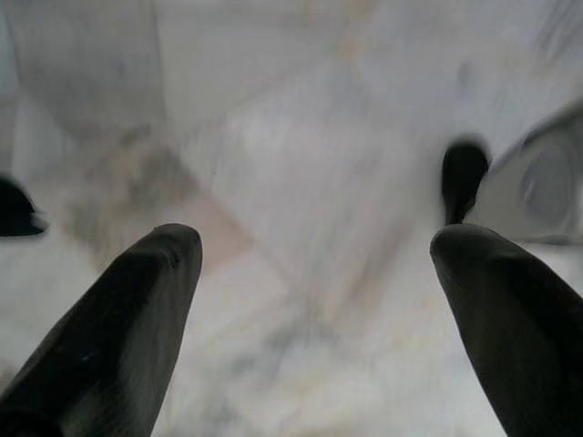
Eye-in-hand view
the spot at pixel (140, 143) camera depth: 25.8 in
the spot at pixel (409, 298) depth value: 23.9 in
the spot at pixel (255, 392) distance to camera: 27.0 in
the spot at pixel (206, 167)–the spot at pixel (140, 143) distance: 5.1 in
